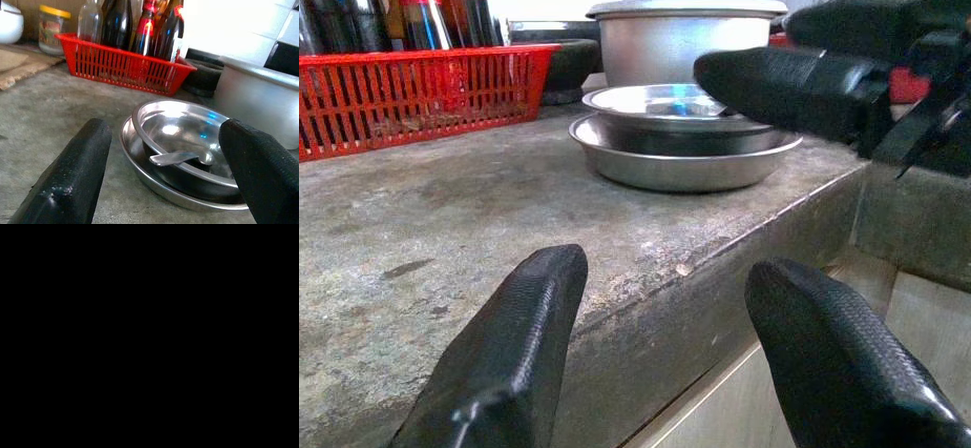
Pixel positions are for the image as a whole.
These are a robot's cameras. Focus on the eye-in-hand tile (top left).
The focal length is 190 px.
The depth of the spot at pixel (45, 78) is 384 mm.
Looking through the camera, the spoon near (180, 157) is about 154 mm away.
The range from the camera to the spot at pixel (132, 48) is 451 mm.
